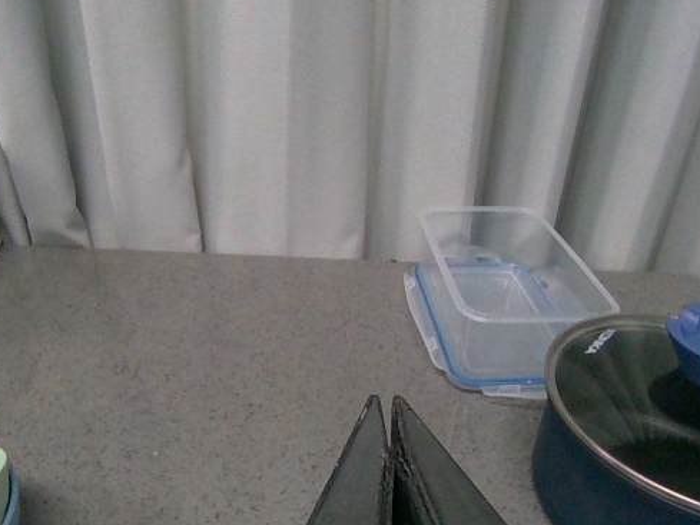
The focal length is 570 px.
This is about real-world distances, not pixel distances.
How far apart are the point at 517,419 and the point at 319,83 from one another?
368mm

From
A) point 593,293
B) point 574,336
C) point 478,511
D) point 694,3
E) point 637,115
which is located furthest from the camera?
point 637,115

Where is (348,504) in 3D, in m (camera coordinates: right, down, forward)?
(0.000, 0.031, 0.072)

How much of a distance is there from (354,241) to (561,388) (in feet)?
1.165

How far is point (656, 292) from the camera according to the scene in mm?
644

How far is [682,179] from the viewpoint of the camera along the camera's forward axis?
66.2 centimetres

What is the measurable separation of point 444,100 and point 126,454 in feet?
1.452

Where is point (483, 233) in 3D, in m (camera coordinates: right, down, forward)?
(0.151, -0.032, 0.660)

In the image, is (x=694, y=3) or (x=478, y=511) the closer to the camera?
(x=478, y=511)

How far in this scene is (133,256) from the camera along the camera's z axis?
0.687m

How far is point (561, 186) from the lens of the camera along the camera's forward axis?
0.637m

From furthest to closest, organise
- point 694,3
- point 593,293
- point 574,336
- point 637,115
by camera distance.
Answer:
1. point 637,115
2. point 694,3
3. point 593,293
4. point 574,336

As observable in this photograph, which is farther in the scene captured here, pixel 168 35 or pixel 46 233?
pixel 46 233

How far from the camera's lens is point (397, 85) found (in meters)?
0.592

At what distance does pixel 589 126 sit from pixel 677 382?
38.0 cm

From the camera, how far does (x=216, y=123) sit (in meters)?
0.607

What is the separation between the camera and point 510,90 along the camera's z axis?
615mm

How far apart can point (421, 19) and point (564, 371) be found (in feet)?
1.202

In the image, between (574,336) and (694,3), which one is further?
(694,3)

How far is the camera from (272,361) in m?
0.507

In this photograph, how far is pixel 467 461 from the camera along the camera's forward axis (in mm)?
412

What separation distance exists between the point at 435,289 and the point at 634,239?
0.272 meters

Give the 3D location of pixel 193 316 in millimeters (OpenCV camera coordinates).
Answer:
(-158, 55, 569)
